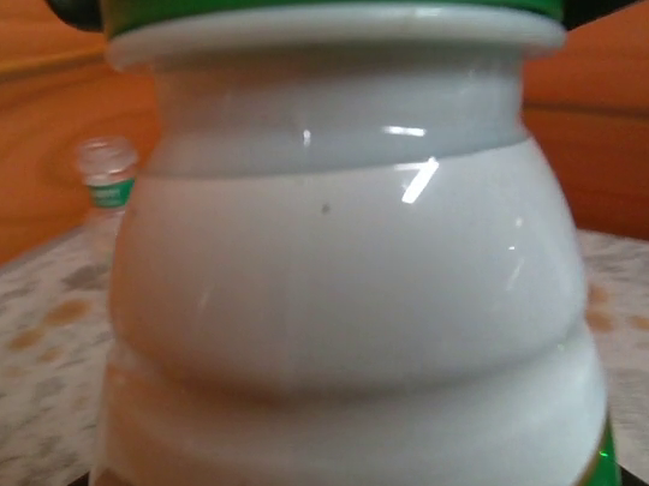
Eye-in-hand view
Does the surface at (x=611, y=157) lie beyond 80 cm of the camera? No
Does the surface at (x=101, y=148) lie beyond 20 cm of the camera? Yes
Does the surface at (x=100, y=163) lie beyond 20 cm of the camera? Yes
